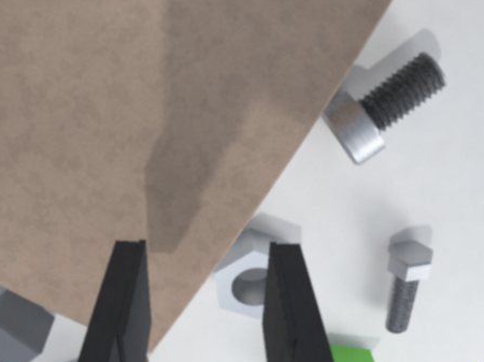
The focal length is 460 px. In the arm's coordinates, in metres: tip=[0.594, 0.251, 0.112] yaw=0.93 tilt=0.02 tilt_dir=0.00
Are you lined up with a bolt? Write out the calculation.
Bolt: at (382, 108)
Spot straight below the gripper: (207, 242)
Error right in the picture ≈ 0.059 m
Error up in the picture ≈ 0.021 m
Picture right, in the arm's axes = (cos(yaw), sin(yaw)) = (cos(0.93), sin(0.93)) = (0.598, 0.802)
Picture up, in the arm's axes = (-sin(yaw), cos(yaw)) = (-0.802, 0.598)
Move = error right * picture right + error up * picture up = 0.059 * (0.598, 0.802) + 0.021 * (-0.802, 0.598) = (0.018, 0.060) m
Target = tip + move = (0.594, 0.251) + (0.018, 0.060) = (0.612, 0.311) m
Distance to move = sqrt(0.018^2 + 0.060^2) = 0.063 m
Lined up (within 0.02 m)? 0.063 >= 0.02, so no
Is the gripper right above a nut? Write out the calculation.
Nut: at (238, 261)
Spot straight below the gripper: (207, 242)
Error right in the picture ≈ 0.013 m
Error up in the picture ≈ -0.043 m
Picture right, in the arm's axes = (cos(yaw), sin(yaw)) = (cos(0.93), sin(0.93)) = (0.598, 0.802)
Picture up, in the arm's axes = (-sin(yaw), cos(yaw)) = (-0.802, 0.598)
Move = error right * picture right + error up * picture up = 0.013 * (0.598, 0.802) + (-0.043) * (-0.802, 0.598) = (0.042, -0.015) m
Target = tip + move = (0.594, 0.251) + (0.042, -0.015) = (0.636, 0.236) m
Distance to move = sqrt(0.042^2 + (-0.015)^2) = 0.045 m
Lined up (within 0.02 m)? 0.045 >= 0.02, so no
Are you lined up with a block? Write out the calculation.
Block: at (13, 331)
Spot straight below the gripper: (207, 242)
Error right in the picture ≈ -0.084 m
Error up in the picture ≈ -0.084 m
Picture right, in the arm's axes = (cos(yaw), sin(yaw)) = (cos(0.93), sin(0.93)) = (0.598, 0.802)
Picture up, in the arm's axes = (-sin(yaw), cos(yaw)) = (-0.802, 0.598)
Move = error right * picture right + error up * picture up = -0.084 * (0.598, 0.802) + (-0.084) * (-0.802, 0.598) = (0.017, -0.118) m
Target = tip + move = (0.594, 0.251) + (0.017, -0.118) = (0.611, 0.133) m
Distance to move = sqrt(0.017^2 + (-0.118)^2) = 0.119 m
Lined up (within 0.02 m)? 0.119 >= 0.02, so no
